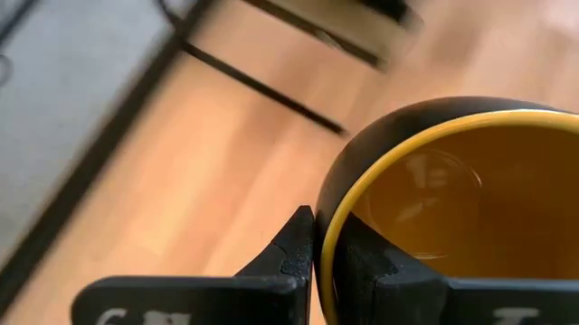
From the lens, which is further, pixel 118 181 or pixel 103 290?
pixel 118 181

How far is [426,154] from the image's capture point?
0.129 m

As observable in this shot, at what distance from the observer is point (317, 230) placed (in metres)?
0.085

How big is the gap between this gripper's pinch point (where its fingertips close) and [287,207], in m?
0.190

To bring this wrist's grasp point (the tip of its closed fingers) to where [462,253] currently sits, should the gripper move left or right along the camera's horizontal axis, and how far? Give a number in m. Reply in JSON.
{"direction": "right", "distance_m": 0.068}

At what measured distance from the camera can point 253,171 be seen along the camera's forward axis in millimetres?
304

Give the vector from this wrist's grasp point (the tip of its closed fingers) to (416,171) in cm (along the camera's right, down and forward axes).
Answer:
(4.6, -1.6, 2.1)

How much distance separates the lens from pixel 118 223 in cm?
29.0

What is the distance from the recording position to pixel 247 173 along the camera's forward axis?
30.4cm

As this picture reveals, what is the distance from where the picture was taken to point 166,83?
321 mm

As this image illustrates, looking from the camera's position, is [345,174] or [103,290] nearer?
[103,290]

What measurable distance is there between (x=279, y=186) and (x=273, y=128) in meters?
0.063

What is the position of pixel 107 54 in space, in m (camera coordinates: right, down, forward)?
(-0.736, -0.442, 1.154)

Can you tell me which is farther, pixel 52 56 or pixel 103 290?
pixel 52 56

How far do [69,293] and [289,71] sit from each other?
0.314 metres

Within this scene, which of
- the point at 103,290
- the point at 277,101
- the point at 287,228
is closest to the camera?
the point at 103,290

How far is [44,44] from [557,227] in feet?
5.211

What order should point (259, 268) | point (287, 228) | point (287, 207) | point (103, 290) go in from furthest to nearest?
point (287, 207), point (287, 228), point (259, 268), point (103, 290)

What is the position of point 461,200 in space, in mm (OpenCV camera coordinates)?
(78, 16, 133)

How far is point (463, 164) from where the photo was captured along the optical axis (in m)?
0.129

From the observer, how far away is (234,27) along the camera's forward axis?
0.340 meters

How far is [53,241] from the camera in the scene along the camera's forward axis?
284 millimetres

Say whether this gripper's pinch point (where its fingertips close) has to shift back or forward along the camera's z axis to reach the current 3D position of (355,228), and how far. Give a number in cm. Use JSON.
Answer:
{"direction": "back", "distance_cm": 2.6}

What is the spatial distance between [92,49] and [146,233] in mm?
1210

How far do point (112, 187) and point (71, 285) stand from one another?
98 mm

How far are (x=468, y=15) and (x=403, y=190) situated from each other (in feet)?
1.090

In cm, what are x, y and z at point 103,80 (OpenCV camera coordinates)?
(-73.4, -33.0, 113.0)
